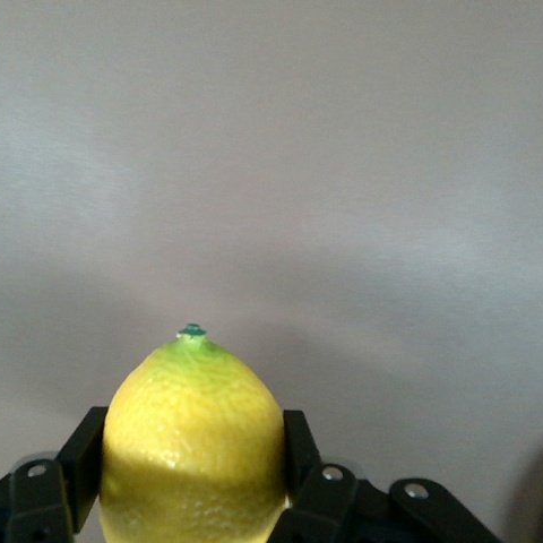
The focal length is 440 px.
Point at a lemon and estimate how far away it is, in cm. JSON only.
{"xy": [194, 434], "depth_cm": 12.0}
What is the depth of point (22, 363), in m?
0.26
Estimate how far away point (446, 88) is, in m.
0.25
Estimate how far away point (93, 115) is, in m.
0.24
